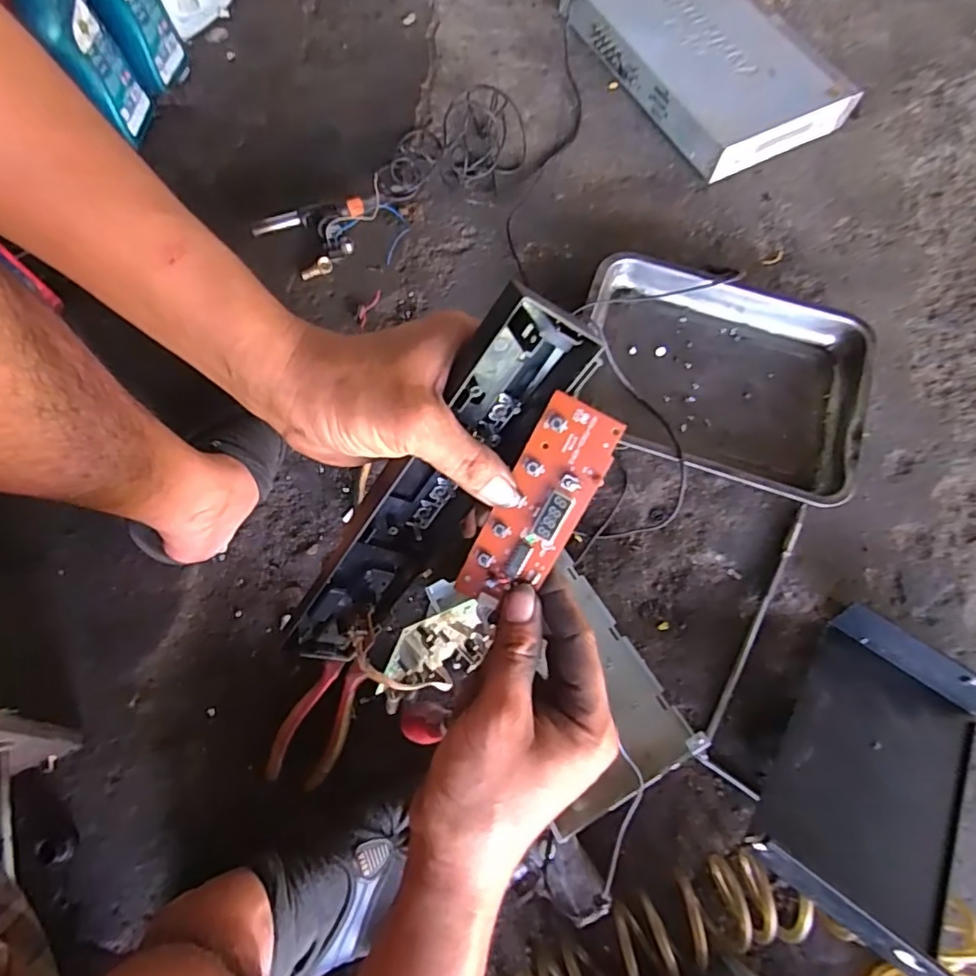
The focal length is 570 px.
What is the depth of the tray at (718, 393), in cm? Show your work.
Opposite edges: (590, 320), (868, 400)
Actual size ≈ 36.3 cm
Apparent size = √((868 − 590)² + (400 − 320)²) = 289 px
Distance = focal length × actual size / apparent size = 570 × 36.3 / 289 = 71.6 cm
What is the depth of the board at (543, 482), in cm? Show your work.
Opposite edges: (592, 407), (492, 597)
Actual size ≈ 11.1 cm
Apparent size = √((592 − 492)² + (597 − 407)²) = 215 px
Distance = focal length × actual size / apparent size = 570 × 11.1 / 215 = 29.4 cm
